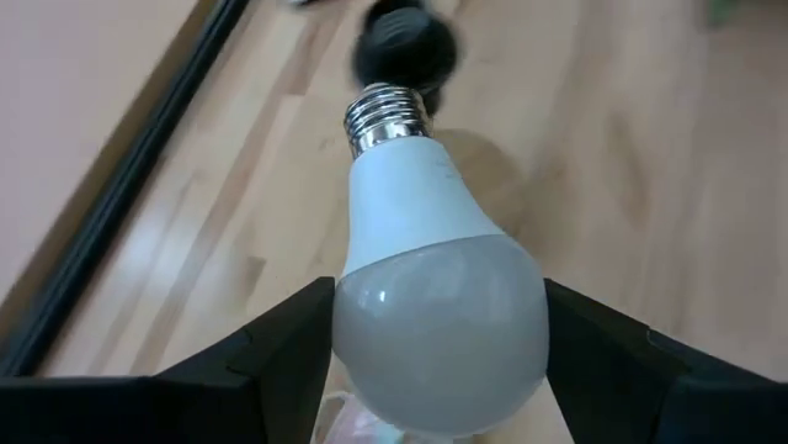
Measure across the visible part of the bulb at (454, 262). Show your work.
True size: about 4.6 cm
Endpoints: (347, 255), (539, 268)
Size in pixels = sqrt((539 - 347)^2 + (268 - 255)^2) = 192 px
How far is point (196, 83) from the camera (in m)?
0.51
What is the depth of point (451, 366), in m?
0.08
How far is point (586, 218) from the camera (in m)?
0.35
